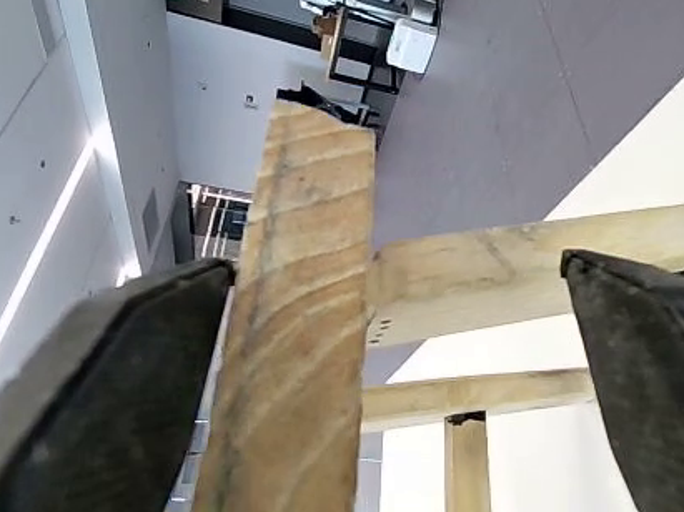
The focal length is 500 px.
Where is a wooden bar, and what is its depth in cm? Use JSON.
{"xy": [275, 491], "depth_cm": 7.1}
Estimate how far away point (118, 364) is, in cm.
6.3
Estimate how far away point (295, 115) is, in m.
0.12
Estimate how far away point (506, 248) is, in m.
0.12
